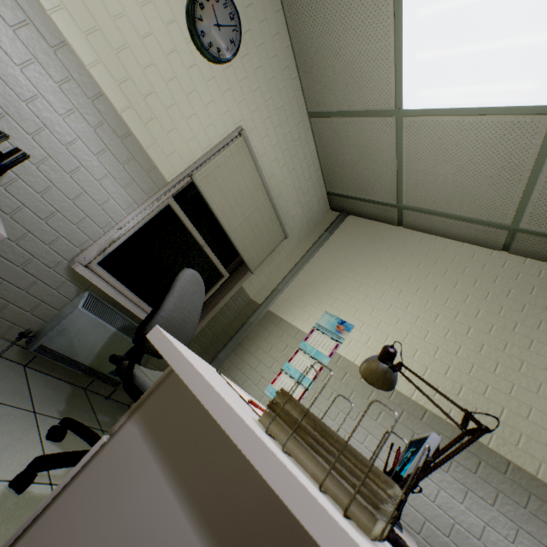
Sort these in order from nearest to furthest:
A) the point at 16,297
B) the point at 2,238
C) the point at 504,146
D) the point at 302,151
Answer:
the point at 2,238 → the point at 16,297 → the point at 504,146 → the point at 302,151

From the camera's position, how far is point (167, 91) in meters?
1.93

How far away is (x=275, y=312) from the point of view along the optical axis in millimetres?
3068

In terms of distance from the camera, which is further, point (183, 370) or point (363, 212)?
point (363, 212)

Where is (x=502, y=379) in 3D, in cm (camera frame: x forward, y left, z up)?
(200, -167, -77)

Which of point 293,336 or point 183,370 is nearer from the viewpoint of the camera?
point 183,370

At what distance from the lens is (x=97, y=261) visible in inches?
82.4

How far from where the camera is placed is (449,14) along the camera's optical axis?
1686 millimetres

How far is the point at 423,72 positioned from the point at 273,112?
1260 millimetres

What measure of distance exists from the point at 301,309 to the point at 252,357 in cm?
72

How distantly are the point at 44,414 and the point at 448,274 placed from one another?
3327mm

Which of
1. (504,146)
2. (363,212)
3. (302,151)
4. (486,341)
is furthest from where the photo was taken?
(363,212)

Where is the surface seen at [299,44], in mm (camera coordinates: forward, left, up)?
(2422, -231, 2032)

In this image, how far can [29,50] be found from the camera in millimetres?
1423

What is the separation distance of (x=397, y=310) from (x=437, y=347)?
0.46 m

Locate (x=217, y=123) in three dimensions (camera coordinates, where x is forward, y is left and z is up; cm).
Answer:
(227, 46, 124)

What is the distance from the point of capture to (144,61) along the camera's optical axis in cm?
178

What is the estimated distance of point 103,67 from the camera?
1650 millimetres

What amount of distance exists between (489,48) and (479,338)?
201 centimetres

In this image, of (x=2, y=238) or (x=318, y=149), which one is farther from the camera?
(x=318, y=149)

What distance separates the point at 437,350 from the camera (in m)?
2.27

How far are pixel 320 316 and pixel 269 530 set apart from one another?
240 cm

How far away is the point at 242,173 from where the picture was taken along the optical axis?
2.54 metres
